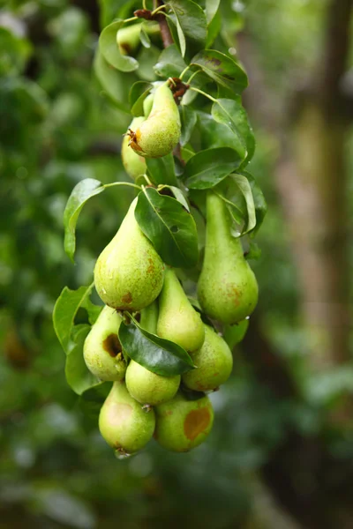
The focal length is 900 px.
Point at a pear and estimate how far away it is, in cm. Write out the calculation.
Location: (224, 269)
Endpoints: (214, 193), (233, 322)
Size in pixels = √((233 - 214)² + (322 - 193)²) = 130 px
Actual size ≈ 11.4 cm
Depth = focal length × actual size / size in pixels = 900 × 11.4 / 130 = 78.9 cm
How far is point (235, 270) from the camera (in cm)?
78.3
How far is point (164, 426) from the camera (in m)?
0.778
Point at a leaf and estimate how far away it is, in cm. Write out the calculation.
Location: (76, 209)
Endpoints: (65, 251), (89, 178)
Size in pixels = √((89 - 65)² + (251 - 178)²) = 77 px
Actual size ≈ 6.8 cm
Depth = focal length × actual size / size in pixels = 900 × 6.8 / 77 = 79.5 cm
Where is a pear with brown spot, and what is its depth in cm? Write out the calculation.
Location: (129, 268)
Endpoints: (126, 309), (136, 197)
Size in pixels = √((136 - 126)² + (309 - 197)²) = 112 px
Actual size ≈ 9.1 cm
Depth = focal length × actual size / size in pixels = 900 × 9.1 / 112 = 73.1 cm
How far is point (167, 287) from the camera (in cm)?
76.6
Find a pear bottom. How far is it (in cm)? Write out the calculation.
Location: (183, 422)
Endpoints: (156, 440), (211, 404)
Size in pixels = √((211 - 156)² + (440 - 404)²) = 66 px
Actual size ≈ 5.7 cm
Depth = focal length × actual size / size in pixels = 900 × 5.7 / 66 = 77.7 cm
